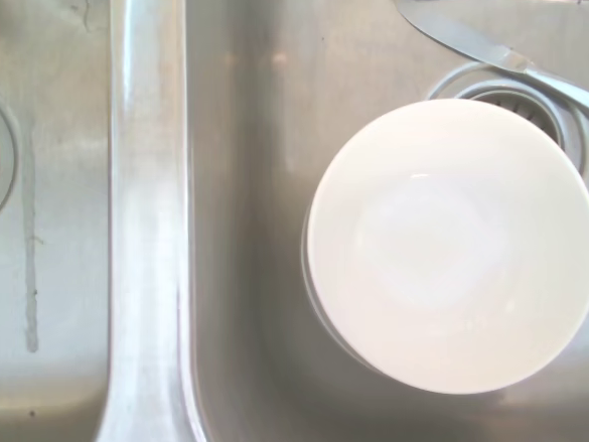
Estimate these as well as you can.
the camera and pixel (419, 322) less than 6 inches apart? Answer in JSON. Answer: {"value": false}
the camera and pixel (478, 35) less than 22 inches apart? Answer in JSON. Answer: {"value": true}
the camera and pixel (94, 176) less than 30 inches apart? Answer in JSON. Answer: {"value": true}
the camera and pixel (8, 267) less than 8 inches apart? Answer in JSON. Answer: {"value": false}
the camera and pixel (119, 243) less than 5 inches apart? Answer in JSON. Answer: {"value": false}
